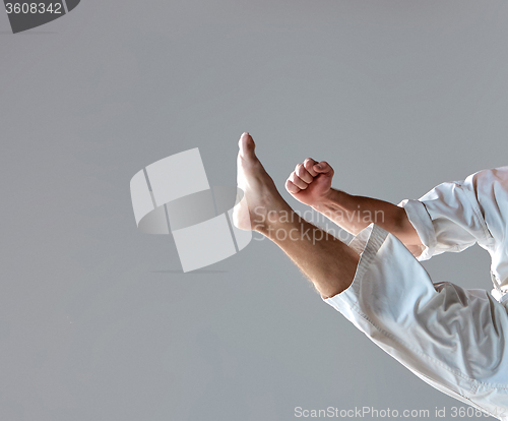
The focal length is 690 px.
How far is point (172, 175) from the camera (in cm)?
173.0
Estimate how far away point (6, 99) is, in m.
2.09
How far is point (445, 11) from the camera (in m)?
2.25
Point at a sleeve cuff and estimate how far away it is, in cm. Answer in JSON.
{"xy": [421, 228], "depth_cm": 167.8}
